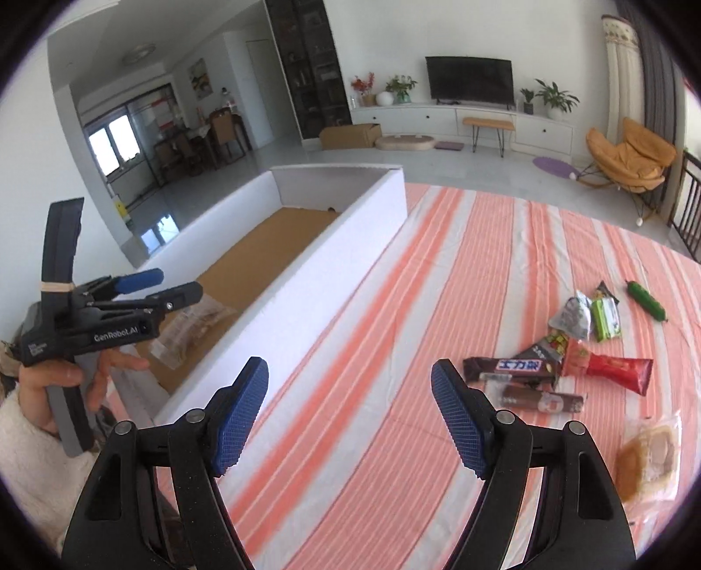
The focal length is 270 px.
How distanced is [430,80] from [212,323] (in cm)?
292.4

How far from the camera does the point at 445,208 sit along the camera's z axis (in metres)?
0.45

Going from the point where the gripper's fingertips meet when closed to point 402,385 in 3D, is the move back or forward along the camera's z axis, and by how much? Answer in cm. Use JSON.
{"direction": "forward", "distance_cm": 11.5}

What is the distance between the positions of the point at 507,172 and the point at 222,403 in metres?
2.24

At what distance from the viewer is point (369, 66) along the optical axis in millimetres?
2190

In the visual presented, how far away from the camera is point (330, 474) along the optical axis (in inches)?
7.61

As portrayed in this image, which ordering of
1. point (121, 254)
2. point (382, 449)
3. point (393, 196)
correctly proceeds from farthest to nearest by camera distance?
1. point (121, 254)
2. point (393, 196)
3. point (382, 449)

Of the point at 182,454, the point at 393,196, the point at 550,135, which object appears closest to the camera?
the point at 182,454

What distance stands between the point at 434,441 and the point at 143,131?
5.67 m

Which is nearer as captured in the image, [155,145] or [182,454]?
[182,454]

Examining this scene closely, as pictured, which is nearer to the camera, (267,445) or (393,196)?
(267,445)

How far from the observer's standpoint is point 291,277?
247 millimetres

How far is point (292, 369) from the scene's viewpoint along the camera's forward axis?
10.92 inches

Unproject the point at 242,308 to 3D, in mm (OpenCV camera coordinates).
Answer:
(-144, 26, 352)

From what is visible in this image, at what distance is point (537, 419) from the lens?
0.591 ft

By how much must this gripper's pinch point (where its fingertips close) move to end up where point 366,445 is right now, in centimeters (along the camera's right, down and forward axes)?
(1.6, 9.9, 7.9)

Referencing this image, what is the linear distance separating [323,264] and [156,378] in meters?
0.28

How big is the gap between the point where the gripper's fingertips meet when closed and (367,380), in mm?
138

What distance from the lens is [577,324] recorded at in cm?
20.9

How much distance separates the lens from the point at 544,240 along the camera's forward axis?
0.34 metres

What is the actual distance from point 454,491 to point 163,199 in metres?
4.48

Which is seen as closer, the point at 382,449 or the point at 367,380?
the point at 382,449

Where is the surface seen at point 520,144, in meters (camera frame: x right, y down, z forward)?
(1.636, -1.369, 1.869)

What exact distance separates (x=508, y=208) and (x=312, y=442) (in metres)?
0.49

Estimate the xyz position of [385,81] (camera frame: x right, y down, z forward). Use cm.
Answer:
(42.4, -224.9, 225.3)

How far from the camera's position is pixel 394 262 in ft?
1.22

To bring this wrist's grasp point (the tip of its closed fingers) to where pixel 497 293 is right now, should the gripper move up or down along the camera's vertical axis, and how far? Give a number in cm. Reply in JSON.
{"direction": "up", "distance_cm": 3.2}
